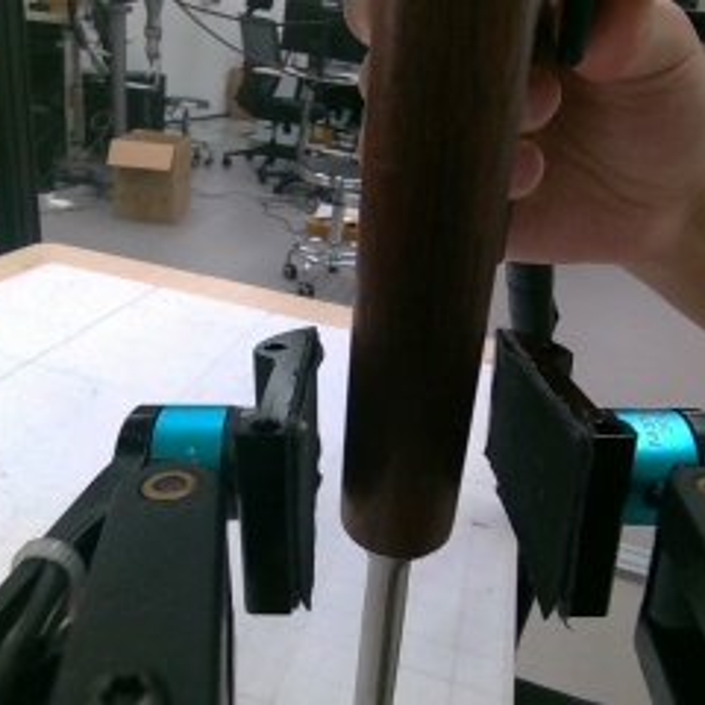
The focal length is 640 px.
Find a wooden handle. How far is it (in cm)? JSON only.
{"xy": [450, 51], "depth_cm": 6.9}
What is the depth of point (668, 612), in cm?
7.4
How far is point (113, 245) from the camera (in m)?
2.616
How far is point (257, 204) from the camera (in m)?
3.568
